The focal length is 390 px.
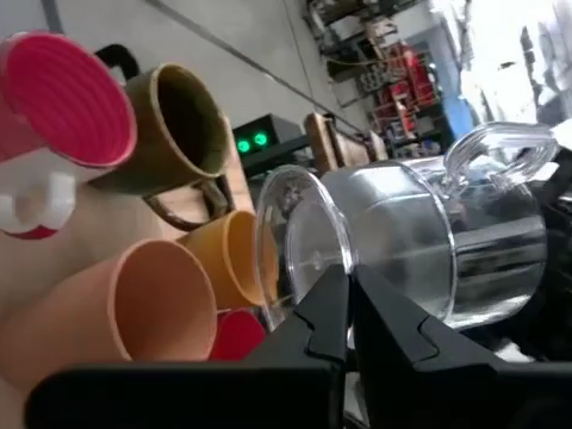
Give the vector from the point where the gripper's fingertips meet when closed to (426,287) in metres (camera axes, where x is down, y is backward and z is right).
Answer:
(0.006, -0.025, 0.030)

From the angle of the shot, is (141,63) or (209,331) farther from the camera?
(141,63)

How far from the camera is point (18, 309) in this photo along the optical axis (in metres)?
0.28

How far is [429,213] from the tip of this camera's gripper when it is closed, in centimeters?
4.7

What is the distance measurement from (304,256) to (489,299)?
0.249 feet

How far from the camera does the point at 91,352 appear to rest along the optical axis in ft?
0.71

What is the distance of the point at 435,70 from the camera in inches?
193.42

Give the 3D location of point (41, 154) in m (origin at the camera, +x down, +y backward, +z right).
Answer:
(-0.033, -0.221, -0.132)

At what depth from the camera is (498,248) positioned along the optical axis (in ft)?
0.47

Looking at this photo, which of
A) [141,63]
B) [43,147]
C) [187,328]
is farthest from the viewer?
[141,63]

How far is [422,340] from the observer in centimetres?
6.3

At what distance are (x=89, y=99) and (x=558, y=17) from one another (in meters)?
5.69

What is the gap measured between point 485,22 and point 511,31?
0.34 m

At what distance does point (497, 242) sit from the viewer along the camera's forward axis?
0.468 ft

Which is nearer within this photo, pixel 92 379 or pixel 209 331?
pixel 92 379

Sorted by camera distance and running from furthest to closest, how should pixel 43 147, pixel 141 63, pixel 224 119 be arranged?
pixel 141 63 > pixel 224 119 > pixel 43 147

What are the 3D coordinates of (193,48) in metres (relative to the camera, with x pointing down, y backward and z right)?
(-1.119, -2.660, -0.614)

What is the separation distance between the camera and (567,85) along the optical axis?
422.6 cm

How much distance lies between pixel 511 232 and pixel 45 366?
265mm

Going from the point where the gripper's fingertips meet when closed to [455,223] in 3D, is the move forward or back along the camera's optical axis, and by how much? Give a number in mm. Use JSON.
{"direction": "forward", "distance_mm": 31}

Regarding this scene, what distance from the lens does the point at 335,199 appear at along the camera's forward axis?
0.14 meters

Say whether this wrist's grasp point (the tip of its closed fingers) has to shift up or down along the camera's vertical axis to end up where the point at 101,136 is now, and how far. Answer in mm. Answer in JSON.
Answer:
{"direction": "up", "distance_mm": 74}

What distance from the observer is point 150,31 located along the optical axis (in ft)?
7.50

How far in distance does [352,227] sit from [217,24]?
3.36 meters

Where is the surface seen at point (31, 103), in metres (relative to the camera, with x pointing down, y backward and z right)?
(-0.072, -0.264, -0.164)

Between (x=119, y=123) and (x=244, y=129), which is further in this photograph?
(x=244, y=129)

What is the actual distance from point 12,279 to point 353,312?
0.29 metres
